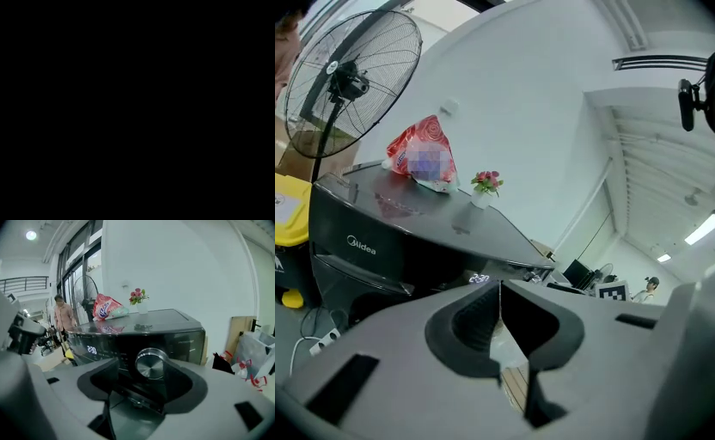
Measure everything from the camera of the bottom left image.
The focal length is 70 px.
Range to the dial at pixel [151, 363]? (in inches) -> Depth: 5.1in.
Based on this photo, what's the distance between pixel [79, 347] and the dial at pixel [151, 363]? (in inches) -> roughly 11.0in
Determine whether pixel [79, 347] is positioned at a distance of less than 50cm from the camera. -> Yep.
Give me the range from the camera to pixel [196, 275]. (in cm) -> The camera is 56.7cm from pixel [196, 275].
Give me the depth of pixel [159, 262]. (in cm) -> I'd say 65.1cm.
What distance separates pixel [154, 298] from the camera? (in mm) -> I'd say 827mm.
